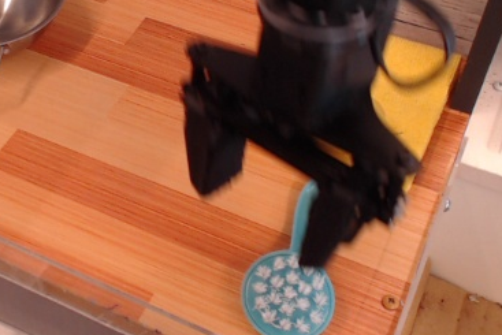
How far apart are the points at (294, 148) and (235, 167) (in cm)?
5.4
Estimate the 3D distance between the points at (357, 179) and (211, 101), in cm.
6.6
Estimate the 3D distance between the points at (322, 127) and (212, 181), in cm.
7.1
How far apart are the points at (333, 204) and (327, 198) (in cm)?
0.3
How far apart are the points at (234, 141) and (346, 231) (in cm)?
6.8
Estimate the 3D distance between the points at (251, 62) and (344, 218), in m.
0.071
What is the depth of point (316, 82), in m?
0.288
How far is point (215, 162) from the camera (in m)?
0.352
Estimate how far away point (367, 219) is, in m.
0.314
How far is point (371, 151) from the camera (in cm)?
29.5
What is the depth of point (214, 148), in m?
0.345
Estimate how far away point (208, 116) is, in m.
0.333
